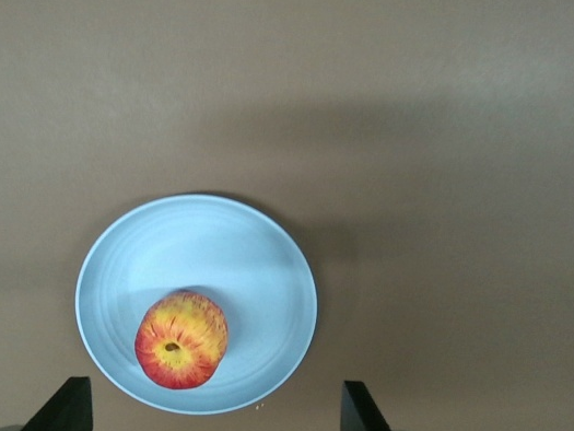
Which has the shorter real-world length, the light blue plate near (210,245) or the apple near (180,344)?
apple
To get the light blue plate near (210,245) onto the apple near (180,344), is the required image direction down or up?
down
